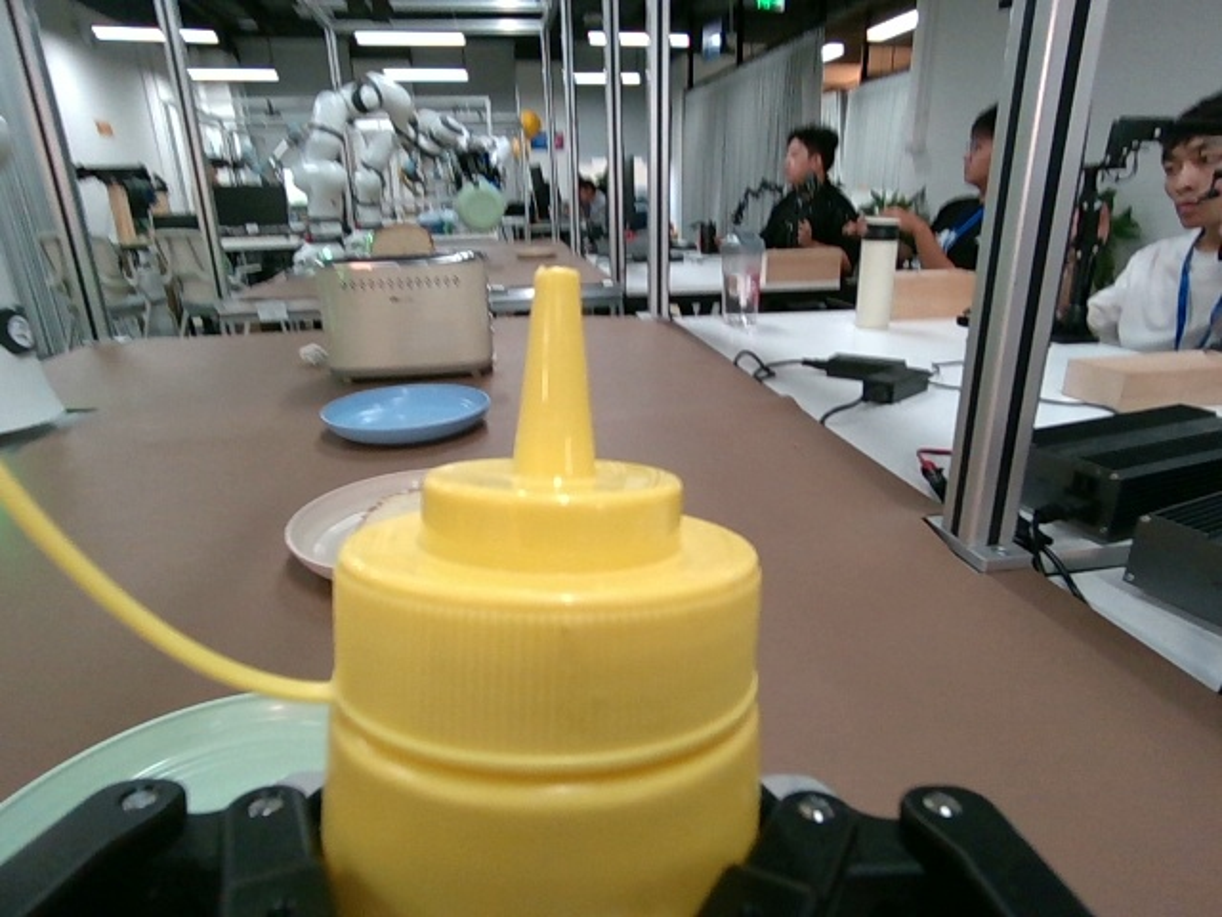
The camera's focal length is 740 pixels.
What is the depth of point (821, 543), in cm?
58.2
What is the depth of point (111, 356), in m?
1.360
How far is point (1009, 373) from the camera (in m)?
0.507
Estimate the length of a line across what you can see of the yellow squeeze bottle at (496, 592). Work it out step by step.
Real size ≈ 5.0 cm
Opposite edges: (335, 591), (756, 594)
Size in pixels = √((756 − 335)² + (594 − 591)²) = 421 px
